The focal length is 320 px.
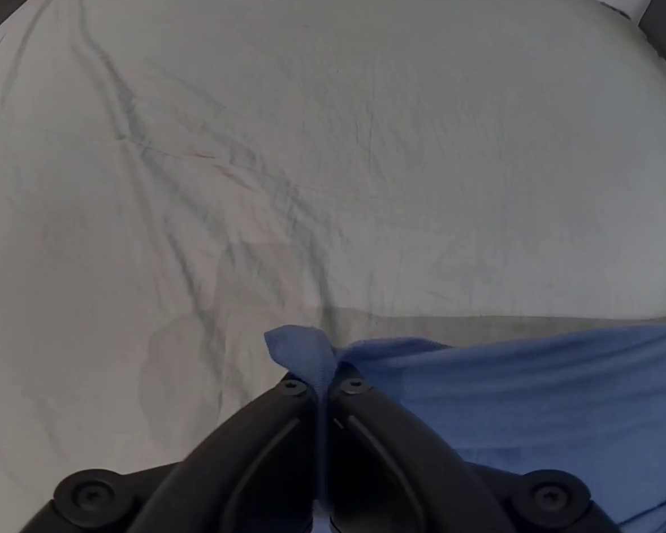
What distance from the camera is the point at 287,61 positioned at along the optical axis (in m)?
0.279

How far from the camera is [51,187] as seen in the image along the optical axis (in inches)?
8.20

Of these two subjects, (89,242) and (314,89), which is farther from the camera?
(314,89)

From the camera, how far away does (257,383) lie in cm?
18.8

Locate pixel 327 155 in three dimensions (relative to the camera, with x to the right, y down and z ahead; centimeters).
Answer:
(-0.4, -8.8, 24.5)

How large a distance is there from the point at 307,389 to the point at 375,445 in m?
0.030

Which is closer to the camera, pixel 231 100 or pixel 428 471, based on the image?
pixel 428 471

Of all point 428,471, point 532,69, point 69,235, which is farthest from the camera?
point 532,69

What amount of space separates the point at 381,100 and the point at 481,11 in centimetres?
34.0

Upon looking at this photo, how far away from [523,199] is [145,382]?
1.080ft

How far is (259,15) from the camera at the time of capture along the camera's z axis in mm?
307

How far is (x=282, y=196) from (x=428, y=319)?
5.28 inches

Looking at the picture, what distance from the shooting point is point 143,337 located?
18.7 cm

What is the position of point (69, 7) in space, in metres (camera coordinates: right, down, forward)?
(-0.479, -0.453, 0.310)

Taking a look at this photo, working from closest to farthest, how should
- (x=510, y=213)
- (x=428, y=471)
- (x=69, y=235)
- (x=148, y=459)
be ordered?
(x=428, y=471) < (x=148, y=459) < (x=69, y=235) < (x=510, y=213)

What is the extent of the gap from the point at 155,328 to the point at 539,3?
87.8 cm

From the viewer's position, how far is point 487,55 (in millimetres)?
326

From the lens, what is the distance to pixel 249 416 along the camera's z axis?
0.081 meters

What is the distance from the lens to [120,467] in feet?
0.515

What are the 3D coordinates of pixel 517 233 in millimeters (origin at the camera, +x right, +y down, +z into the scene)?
(154, -23, 241)

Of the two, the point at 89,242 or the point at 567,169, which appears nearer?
the point at 89,242

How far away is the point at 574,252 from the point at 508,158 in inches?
4.29

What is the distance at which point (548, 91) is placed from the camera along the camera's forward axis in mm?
319
